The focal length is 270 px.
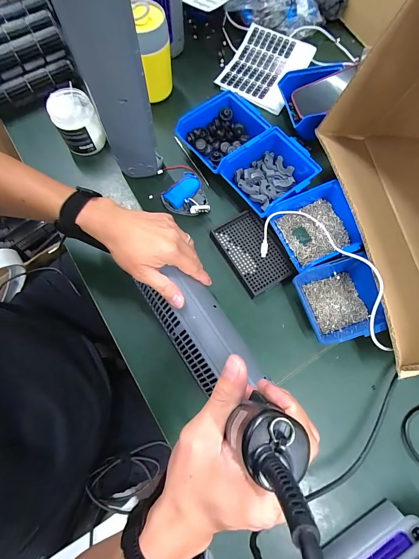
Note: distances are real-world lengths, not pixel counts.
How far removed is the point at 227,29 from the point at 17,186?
2.094 feet

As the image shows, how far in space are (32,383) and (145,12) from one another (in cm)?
59.4

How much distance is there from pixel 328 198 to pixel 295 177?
7.5 cm

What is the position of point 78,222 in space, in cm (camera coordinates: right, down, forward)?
(-16.1, -7.0, 33.1)

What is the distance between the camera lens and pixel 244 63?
612mm

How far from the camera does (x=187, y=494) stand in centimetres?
18.6

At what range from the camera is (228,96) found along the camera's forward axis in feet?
1.654

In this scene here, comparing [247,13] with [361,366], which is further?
[247,13]

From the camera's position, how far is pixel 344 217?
1.545 ft

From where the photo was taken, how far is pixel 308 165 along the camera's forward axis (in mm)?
477

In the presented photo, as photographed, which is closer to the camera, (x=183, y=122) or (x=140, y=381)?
(x=140, y=381)

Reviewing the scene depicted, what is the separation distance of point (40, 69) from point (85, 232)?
434 millimetres

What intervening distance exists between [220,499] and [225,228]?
1.237 feet

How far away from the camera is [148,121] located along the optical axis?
0.427m

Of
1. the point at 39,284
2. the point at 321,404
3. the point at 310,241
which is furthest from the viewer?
the point at 39,284

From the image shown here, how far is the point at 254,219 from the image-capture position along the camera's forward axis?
475 mm

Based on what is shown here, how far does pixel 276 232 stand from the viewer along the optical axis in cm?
45.2

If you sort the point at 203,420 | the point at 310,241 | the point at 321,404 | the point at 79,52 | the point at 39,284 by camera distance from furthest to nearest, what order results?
the point at 39,284 → the point at 310,241 → the point at 321,404 → the point at 79,52 → the point at 203,420

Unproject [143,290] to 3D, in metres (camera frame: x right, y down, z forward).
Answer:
(-0.101, 0.017, 0.409)

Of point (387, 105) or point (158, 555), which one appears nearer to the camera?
point (158, 555)

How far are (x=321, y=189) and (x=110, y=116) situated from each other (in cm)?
35.9

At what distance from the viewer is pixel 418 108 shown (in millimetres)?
445

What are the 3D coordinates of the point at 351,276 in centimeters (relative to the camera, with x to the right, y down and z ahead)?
(24.1, -0.5, 45.6)
